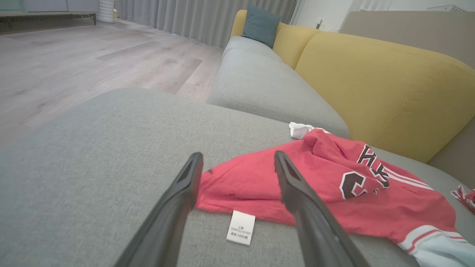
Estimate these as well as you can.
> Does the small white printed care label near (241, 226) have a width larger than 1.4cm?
yes
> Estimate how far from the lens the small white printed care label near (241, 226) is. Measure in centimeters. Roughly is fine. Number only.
20
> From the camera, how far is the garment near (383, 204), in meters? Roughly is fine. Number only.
0.26
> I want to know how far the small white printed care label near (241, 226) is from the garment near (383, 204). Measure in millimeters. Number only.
219
